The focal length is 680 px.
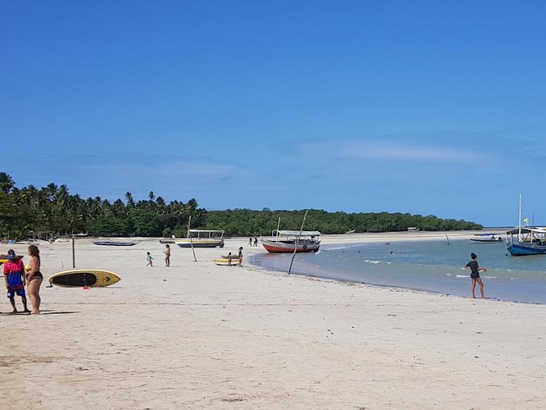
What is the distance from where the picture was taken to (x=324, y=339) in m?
11.4

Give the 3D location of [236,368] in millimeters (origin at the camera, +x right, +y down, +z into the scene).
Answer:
(-467, 2081, 8673)

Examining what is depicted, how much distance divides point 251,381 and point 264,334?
4.15 metres

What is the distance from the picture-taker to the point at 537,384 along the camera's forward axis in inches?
309

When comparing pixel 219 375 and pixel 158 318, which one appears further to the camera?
pixel 158 318

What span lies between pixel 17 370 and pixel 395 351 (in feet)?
17.4

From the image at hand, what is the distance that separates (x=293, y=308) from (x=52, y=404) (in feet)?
35.8

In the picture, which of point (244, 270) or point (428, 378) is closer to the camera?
point (428, 378)

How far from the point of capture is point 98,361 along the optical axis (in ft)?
29.6

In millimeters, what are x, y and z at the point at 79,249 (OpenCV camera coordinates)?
(-19714, 4578, 71734)

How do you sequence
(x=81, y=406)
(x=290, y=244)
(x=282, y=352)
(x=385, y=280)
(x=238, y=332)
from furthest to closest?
(x=290, y=244), (x=385, y=280), (x=238, y=332), (x=282, y=352), (x=81, y=406)

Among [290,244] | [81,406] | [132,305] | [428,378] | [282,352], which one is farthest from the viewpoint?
[290,244]

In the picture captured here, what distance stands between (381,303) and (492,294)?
7370mm

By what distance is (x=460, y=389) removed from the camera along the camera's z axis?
24.7 ft

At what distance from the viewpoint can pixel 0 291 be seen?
20419 mm

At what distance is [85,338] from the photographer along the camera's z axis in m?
11.0

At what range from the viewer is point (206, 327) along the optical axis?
1275 cm

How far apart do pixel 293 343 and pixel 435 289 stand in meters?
17.3

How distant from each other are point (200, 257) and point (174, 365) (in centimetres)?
4686

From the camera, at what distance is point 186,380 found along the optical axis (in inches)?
313

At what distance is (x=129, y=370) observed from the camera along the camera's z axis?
8.41 m

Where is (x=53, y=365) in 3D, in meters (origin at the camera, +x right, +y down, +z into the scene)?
(-2.73, 2.01, 8.71)

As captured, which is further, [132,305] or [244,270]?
[244,270]
